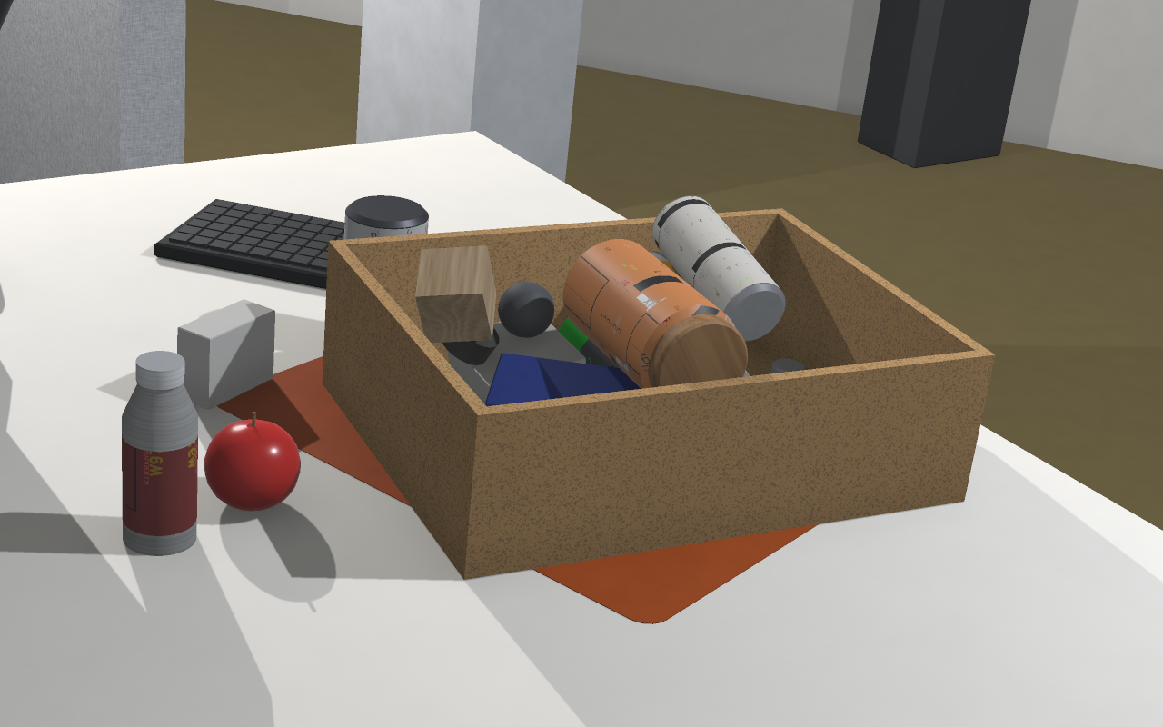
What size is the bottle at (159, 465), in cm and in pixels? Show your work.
Real size ≈ 13.5 cm
Edges: (159, 351), (159, 555)
Apparent size = 555 − 351 = 204 px
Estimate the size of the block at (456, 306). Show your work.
Real size ≈ 6.8 cm
Edges: (453, 247), (458, 340)
Apparent size = √((458 − 453)² + (340 − 247)²) = 93 px
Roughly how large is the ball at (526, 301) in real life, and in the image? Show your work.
Real size ≈ 4.2 cm
Edges: (526, 282), (526, 337)
Apparent size = 337 − 282 = 55 px
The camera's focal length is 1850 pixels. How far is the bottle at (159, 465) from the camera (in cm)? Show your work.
Distance from the camera = focal length × real size ÷ apparent size = 1850 × 13.5 ÷ 204 = 122.4 cm
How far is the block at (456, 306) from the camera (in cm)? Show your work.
Distance from the camera = focal length × real size ÷ apparent size = 1850 × 6.8 ÷ 93 = 135.3 cm
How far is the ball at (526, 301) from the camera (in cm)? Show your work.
Distance from the camera = focal length × real size ÷ apparent size = 1850 × 4.2 ÷ 55 = 141.3 cm
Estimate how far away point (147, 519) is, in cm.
118.3
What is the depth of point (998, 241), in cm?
394.4
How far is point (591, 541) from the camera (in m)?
1.236
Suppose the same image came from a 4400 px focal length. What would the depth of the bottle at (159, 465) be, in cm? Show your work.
Distance from the camera = focal length × real size ÷ apparent size = 4400 × 13.5 ÷ 204 = 291.2 cm
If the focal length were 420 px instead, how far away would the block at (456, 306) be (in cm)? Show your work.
Distance from the camera = focal length × real size ÷ apparent size = 420 × 6.8 ÷ 93 = 30.7 cm
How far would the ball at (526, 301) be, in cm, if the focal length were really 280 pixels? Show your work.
Distance from the camera = focal length × real size ÷ apparent size = 280 × 4.2 ÷ 55 = 21.4 cm
